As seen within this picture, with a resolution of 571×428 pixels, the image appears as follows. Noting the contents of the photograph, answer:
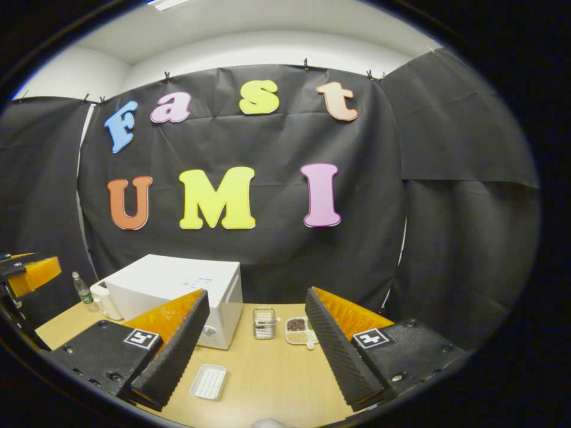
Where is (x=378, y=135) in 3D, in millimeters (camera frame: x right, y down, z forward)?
(493, -447, 810)

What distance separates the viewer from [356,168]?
816 mm

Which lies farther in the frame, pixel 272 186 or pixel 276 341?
pixel 272 186

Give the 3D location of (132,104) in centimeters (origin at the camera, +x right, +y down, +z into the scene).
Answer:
(-87.4, -78.5, 67.1)

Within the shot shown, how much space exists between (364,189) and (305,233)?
0.361m

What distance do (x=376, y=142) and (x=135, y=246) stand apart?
1405 millimetres

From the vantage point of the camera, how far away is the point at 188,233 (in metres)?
0.811

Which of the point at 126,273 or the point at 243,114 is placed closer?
the point at 126,273

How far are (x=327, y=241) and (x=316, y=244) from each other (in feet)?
0.169

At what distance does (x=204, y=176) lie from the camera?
80.2cm

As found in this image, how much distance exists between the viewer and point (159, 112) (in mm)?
720

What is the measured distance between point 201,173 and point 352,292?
3.277ft

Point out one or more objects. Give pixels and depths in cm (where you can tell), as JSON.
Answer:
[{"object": "small metal rack", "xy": [264, 322]}, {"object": "table", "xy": [273, 381]}, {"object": "microwave oven", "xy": [179, 290], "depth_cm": 42.5}, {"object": "divided food dish", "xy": [298, 331], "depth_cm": 54.3}, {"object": "white ridged tray", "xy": [209, 381]}]

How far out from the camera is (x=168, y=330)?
0.227 feet

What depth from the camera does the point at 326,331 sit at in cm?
9.3

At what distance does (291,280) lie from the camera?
2.821ft

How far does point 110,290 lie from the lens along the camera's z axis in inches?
14.91
